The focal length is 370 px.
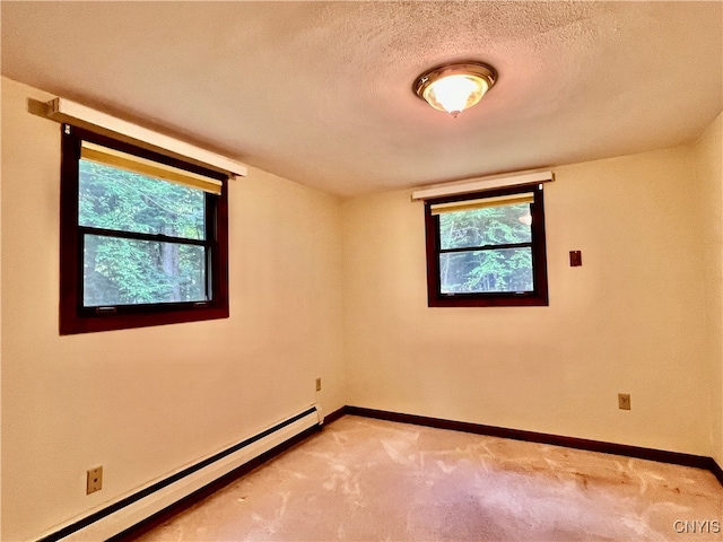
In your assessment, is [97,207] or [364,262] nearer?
[97,207]

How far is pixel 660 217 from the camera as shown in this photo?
2.78 m

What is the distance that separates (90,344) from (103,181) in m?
0.88

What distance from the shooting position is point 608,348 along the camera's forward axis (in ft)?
9.59

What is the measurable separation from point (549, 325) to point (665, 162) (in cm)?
147

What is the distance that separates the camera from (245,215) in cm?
294

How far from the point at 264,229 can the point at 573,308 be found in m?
2.61

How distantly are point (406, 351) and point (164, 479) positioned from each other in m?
2.25

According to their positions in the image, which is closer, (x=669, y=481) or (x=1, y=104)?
(x=1, y=104)

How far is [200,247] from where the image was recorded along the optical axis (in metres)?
2.65

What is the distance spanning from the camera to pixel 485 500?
2.30 m

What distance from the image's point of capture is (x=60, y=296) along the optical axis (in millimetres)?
1823

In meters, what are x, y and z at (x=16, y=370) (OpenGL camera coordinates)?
(-1.53, -0.44, -1.67)

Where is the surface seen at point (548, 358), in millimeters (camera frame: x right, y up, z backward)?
(1557, -729, -3119)

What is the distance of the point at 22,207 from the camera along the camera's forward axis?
1.71 meters

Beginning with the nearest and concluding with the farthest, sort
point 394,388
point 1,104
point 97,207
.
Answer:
point 1,104 → point 97,207 → point 394,388

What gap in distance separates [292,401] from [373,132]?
2332 mm

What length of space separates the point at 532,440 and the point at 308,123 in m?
3.04

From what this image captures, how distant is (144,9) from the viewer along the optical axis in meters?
1.27

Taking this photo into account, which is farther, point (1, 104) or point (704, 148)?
point (704, 148)

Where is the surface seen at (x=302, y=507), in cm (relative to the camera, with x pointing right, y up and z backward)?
(-36, -142, -225)

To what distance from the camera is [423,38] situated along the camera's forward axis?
1458mm

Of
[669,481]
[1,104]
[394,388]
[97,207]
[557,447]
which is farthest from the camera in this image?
[394,388]
